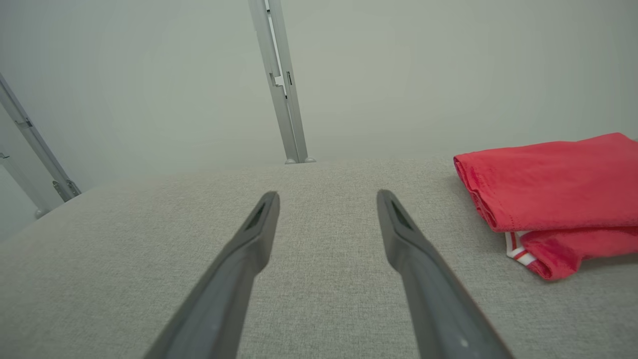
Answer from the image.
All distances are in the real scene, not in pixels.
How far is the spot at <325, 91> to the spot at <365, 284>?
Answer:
~22.5 in
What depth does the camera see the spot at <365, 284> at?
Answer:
~8.6 in
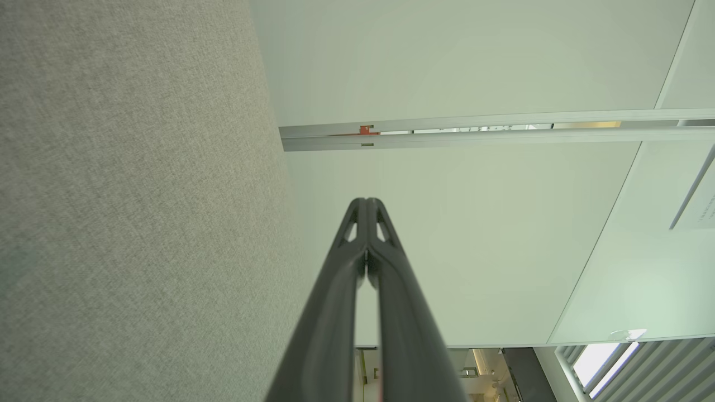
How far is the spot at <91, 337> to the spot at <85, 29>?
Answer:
~6.3 in
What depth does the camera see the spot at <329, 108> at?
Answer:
~27.3 in
